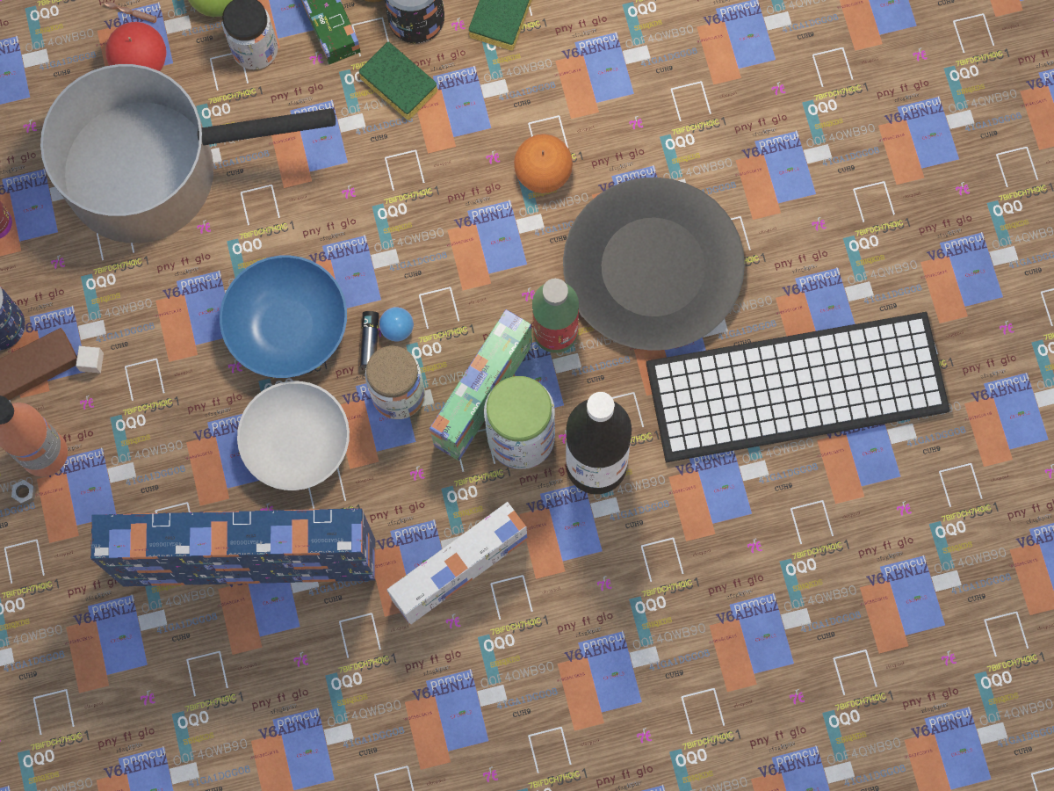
(1) What's the distance to the jar seen at (249, 33) from the camera position?
Solution: about 2.76 meters
(2) What's the distance to the box seen at (458, 563) from the camera position?
Solution: about 2.61 meters
(3) What's the distance to the battery seen at (368, 337) from the camera position?
Solution: about 2.75 meters
(4) What's the distance to the surface at (491, 454) from the camera position?
Solution: about 2.73 meters
(5) What's the distance to the surface at (678, 220) from the camera position?
Solution: about 2.79 meters
